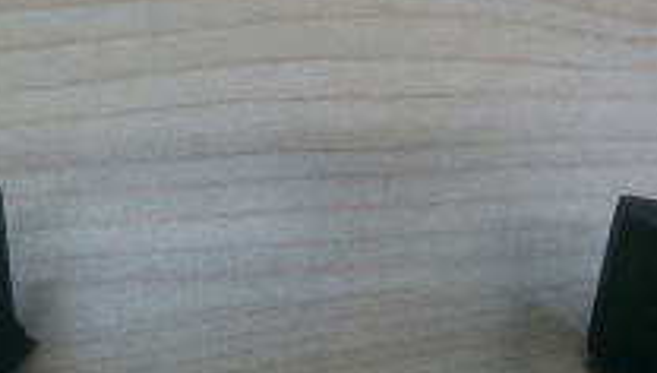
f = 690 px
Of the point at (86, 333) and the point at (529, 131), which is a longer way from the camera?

point at (529, 131)

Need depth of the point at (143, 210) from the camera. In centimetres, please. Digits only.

11

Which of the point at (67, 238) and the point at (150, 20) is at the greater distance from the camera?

point at (150, 20)

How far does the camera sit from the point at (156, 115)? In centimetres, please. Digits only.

12

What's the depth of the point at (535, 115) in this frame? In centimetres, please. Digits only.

13

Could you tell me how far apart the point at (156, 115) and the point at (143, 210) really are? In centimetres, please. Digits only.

2

